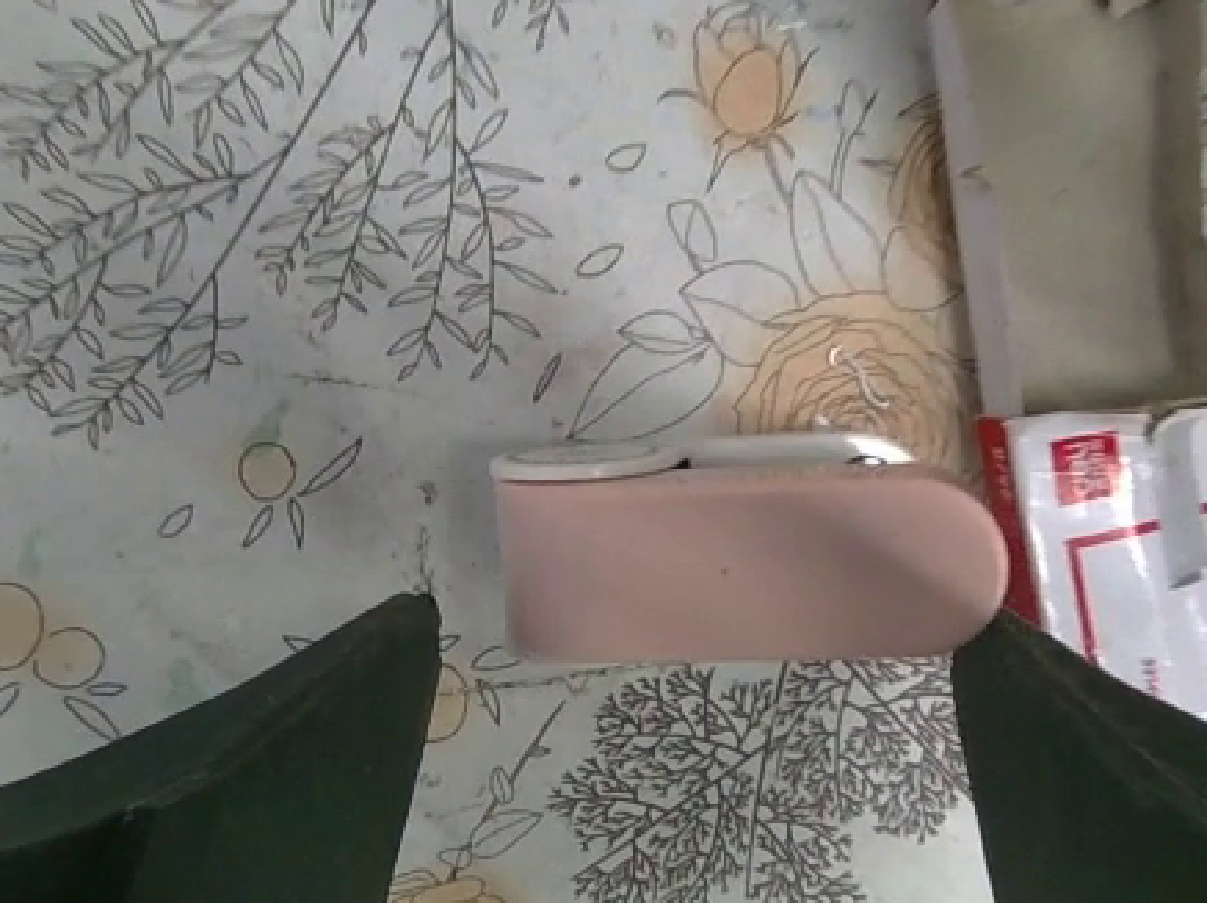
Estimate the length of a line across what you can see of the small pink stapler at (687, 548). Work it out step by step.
Real span ≈ 6.0 cm
Edges: (505, 551), (1002, 543)
Span in pixels = √((1002 − 505)² + (551 − 543)²) = 497 px
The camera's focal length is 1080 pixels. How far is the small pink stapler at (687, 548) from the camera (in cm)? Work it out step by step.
Depth = focal length × real span / span in pixels = 1080 × 6.0 / 497 = 13.0 cm
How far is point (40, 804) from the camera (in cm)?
7.8
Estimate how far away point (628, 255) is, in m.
0.160
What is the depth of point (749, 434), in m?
0.166
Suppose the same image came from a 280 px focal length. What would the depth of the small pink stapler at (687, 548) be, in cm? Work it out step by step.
Depth = focal length × real span / span in pixels = 280 × 6.0 / 497 = 3.4 cm
